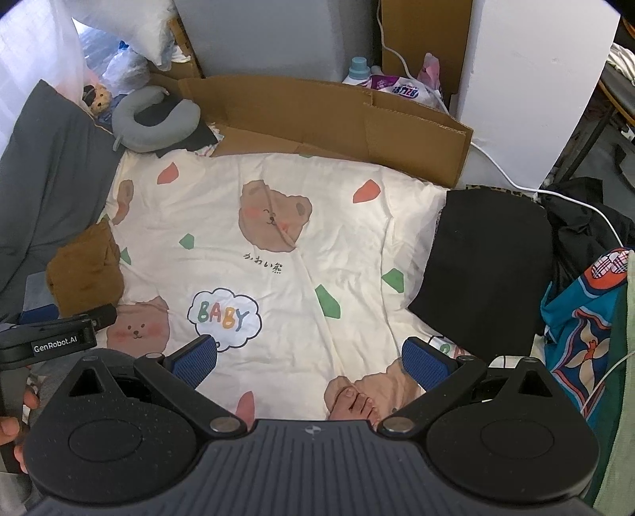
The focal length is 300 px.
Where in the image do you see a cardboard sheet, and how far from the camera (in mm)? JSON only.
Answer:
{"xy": [330, 114], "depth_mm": 667}

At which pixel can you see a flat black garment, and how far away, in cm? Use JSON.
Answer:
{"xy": [487, 257], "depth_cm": 50.6}

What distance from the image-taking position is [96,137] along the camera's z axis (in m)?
0.68

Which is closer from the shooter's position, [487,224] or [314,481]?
[314,481]

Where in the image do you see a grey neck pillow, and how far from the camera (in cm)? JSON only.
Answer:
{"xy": [154, 118], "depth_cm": 75.5}

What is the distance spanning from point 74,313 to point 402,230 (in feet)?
2.73

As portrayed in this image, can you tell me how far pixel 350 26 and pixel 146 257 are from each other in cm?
81.1

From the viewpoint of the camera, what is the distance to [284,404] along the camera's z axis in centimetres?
52.2

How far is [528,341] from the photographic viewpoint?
0.48m

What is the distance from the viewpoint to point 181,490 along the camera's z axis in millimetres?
36

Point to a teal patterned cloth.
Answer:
(583, 317)

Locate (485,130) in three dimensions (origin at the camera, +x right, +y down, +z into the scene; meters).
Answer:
(0.351, -0.285, 0.489)

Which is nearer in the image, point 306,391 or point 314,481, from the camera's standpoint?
point 314,481

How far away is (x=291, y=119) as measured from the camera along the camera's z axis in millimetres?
751

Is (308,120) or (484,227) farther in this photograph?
(308,120)

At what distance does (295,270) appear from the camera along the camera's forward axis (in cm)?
63.7

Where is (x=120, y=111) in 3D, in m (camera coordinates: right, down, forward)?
(-0.631, -0.512, 0.705)

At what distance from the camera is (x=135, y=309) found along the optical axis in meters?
0.65

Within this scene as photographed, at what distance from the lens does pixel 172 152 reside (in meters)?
0.78

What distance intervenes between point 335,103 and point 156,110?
59.7 centimetres

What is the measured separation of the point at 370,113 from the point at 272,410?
64.7cm
